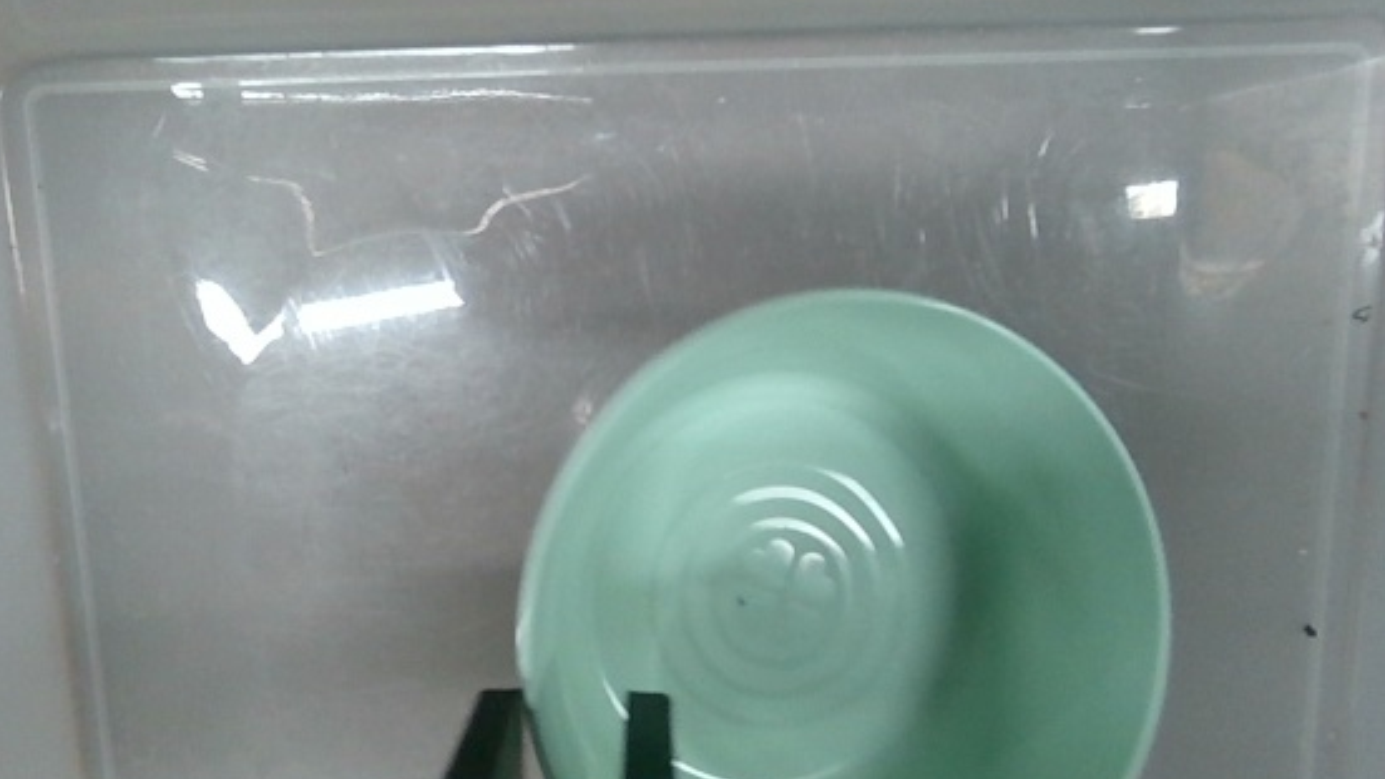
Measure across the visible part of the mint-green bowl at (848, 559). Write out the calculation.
True size ≈ 11.1 cm
Edge pixels: (524, 573), (1169, 617)
Size in the image = √((1169 - 524)² + (617 - 573)²) = 646 px
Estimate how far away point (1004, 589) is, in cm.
19.6
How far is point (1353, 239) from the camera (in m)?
0.211
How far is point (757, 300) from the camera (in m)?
0.214
